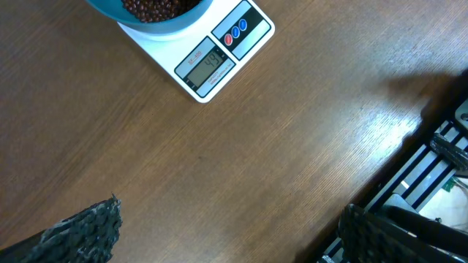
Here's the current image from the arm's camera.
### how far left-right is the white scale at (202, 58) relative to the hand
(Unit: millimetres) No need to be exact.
44 mm to the left

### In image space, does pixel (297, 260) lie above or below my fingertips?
Below

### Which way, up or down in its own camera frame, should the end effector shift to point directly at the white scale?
Up

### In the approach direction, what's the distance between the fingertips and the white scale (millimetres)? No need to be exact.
266 mm

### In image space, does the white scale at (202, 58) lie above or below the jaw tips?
Above

